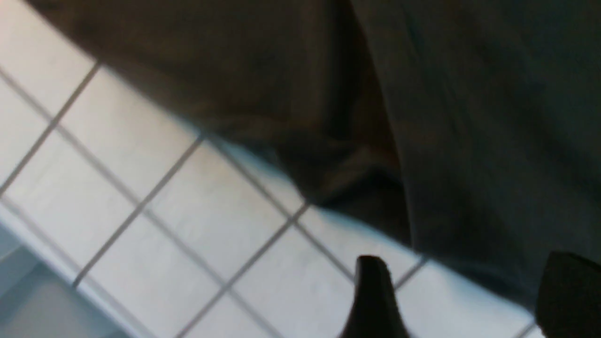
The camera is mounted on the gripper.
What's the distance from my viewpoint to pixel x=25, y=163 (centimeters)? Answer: I'd estimate 18.3 cm.
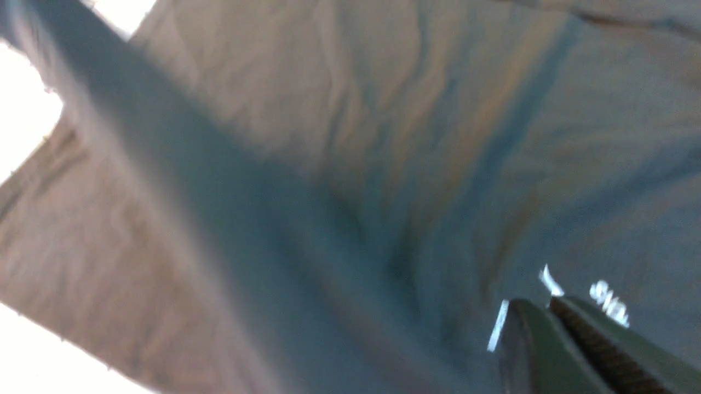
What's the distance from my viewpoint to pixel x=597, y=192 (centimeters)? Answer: I'd estimate 29.2 cm.
